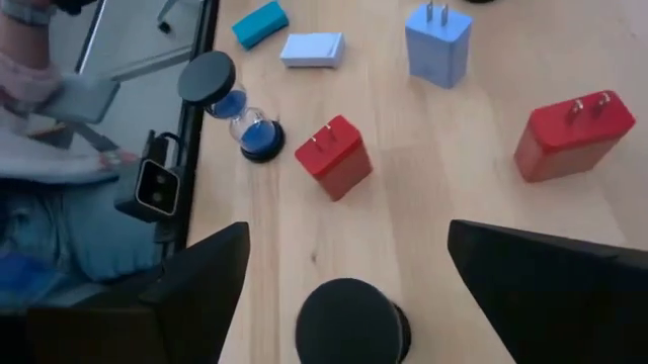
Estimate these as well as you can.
Input: Sideways distance, fingertips to the pale blue block at (437, 41)? I need it in inches. Number only. Use signs: + is left.
Output: -3.0
Input: Sideways distance, fingertips to the small hourglass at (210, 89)? I need it in inches. Number only. Count left as positive.
Output: 3.6
Input: Sideways distance, fingertips to the red plug block at (577, 126)? I need it in inches. Number only. Positive means left.
Output: -5.3
Input: what's the forward distance to the red plug block at (577, 126) from the fingertips along the gripper's axis
I need it in inches. Number only.
Output: 3.6
Input: From this vantage point, how far off is the small hourglass? I need it in inches. Number only.
Output: 9.1
